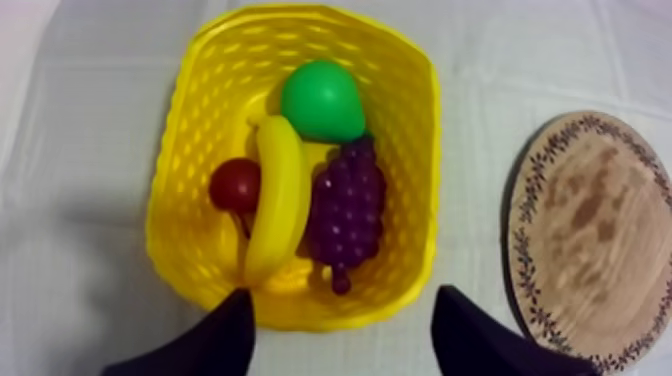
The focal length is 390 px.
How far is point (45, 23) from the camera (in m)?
0.361
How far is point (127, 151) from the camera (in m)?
0.338
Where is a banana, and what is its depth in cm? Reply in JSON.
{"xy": [283, 208], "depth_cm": 28.6}
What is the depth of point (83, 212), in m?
0.326
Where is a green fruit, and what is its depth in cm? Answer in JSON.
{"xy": [323, 110], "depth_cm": 31.0}
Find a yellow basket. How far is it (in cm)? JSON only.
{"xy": [248, 48], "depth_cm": 29.9}
